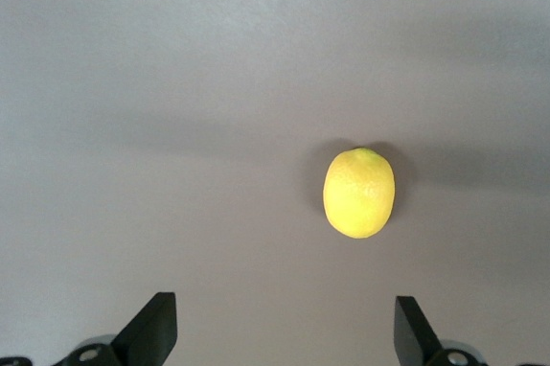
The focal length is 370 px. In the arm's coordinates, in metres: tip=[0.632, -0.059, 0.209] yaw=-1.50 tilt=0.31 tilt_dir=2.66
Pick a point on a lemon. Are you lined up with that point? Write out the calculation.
Lemon: at (358, 186)
Where the gripper would land: (329, 178)
Error right in the picture ≈ 0.025 m
Error up in the picture ≈ -0.002 m
Picture right, in the arm's axes = (cos(yaw), sin(yaw)) = (cos(-1.50), sin(-1.50)) = (0.071, -0.997)
Picture up, in the arm's axes = (-sin(yaw), cos(yaw)) = (0.997, 0.071)
Move = error right × picture right + error up × picture up = 0.025 × (0.071, -0.997) + (-0.002) × (0.997, 0.071) = (0.000, -0.025) m
Goal = tip + move = (0.632, -0.059) + (0.000, -0.025) = (0.632, -0.084) m
Distance to move = √(0.000² + (-0.025)²) = 0.025 m
Lined up (within 0.02 m)? 0.025 ≥ 0.02, so no
